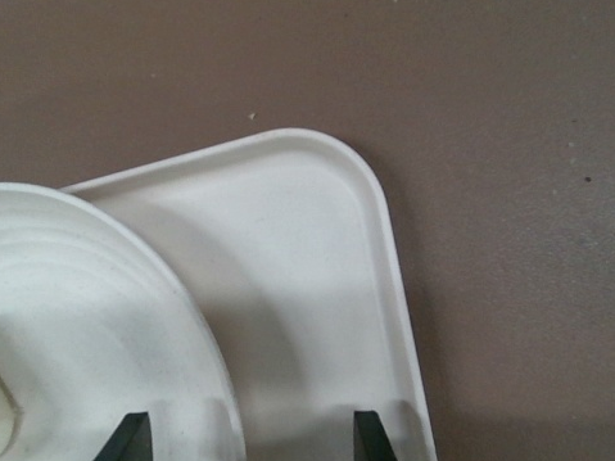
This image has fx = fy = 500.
Calculate the distance from the spot at (315,7) to the tray at (319,263).
=> 3.7 inches
Range to the tray at (319,263)?
=> 6.5 inches
Is the distance from the camera to the spot at (315,7) smaller than the distance from the camera to the spot at (488,384)? Reply YES or NO.
=> NO
depth from camera for the spot at (492,220)
=> 6.3 inches
Estimate how far from the lens the spot at (583,145) is.
=> 6.2 inches
Roughly how far is the spot at (554,53) from the spot at (583,145) in the actual scene?
=> 1.2 inches
How distant is the spot at (145,64) from the spot at (488,384)?
=> 6.7 inches
